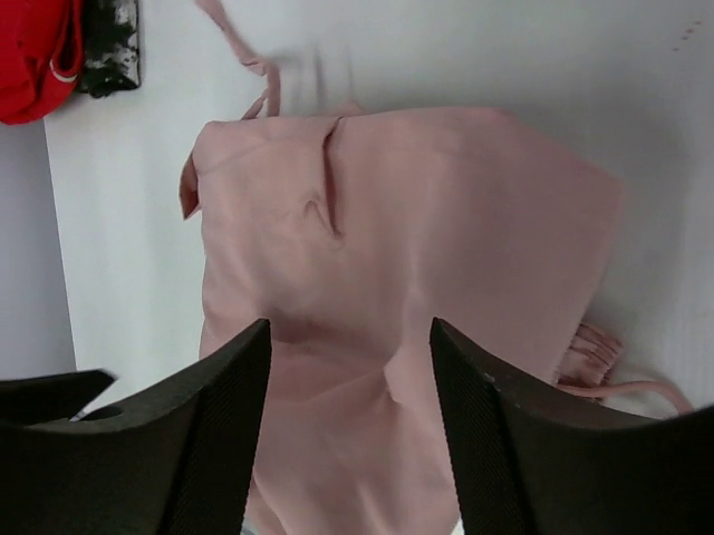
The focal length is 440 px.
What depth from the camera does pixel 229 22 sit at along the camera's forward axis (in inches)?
15.41

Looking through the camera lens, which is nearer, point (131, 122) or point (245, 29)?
point (245, 29)

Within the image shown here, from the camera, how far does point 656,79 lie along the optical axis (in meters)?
0.21

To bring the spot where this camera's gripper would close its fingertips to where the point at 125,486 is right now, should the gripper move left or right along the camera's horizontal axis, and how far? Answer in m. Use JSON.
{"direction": "left", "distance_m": 0.029}

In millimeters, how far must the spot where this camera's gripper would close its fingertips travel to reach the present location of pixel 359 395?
70

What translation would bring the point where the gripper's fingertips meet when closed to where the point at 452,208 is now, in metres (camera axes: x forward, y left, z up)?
(0.043, -0.045, 0.047)

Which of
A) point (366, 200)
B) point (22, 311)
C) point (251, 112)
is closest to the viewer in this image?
point (366, 200)

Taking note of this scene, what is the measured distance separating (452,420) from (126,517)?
0.267ft

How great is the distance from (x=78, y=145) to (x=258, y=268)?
48.2cm

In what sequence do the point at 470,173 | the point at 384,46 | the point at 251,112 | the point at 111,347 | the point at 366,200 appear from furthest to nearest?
the point at 111,347 → the point at 251,112 → the point at 384,46 → the point at 366,200 → the point at 470,173

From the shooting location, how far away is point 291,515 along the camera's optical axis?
0.19 metres

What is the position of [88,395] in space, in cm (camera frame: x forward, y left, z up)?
(24.1, 14.9, -7.1)

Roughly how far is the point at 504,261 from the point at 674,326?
107 millimetres

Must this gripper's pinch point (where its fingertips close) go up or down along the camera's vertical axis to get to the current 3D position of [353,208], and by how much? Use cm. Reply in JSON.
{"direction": "up", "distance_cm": 5.1}

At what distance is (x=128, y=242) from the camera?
563mm

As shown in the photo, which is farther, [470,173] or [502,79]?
[502,79]

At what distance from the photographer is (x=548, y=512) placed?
0.06m

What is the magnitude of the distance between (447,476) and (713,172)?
18.7 centimetres

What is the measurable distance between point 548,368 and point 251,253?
201mm

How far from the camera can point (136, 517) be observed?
6.3 cm

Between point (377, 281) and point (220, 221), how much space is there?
15.1cm

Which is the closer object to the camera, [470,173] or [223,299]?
[470,173]

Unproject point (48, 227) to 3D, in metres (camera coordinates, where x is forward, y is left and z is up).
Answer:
(0.747, 0.531, 0.071)

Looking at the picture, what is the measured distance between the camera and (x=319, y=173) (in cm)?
22.6

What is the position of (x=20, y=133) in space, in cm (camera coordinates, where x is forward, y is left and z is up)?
(70.4, 54.6, 22.1)

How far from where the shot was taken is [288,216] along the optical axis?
26.1 centimetres

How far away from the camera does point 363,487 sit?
0.621 ft
